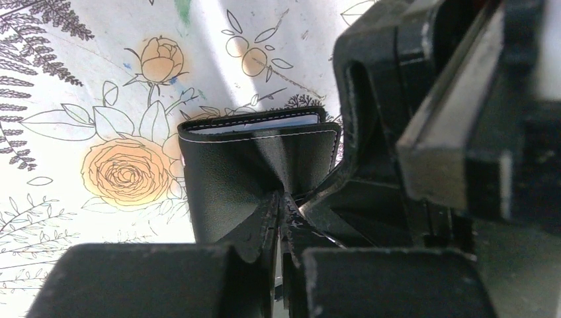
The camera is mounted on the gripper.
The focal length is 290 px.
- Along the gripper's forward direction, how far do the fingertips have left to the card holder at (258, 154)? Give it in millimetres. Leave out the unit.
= 6
